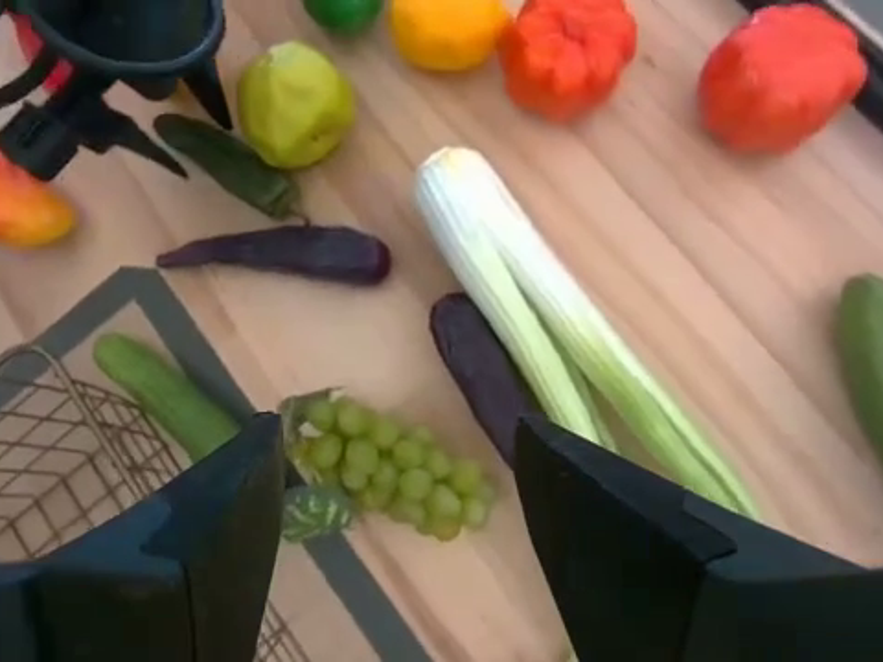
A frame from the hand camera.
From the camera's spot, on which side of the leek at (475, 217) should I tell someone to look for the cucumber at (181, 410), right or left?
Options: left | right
left
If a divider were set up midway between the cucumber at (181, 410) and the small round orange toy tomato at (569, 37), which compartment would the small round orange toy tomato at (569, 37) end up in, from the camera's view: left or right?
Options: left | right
right
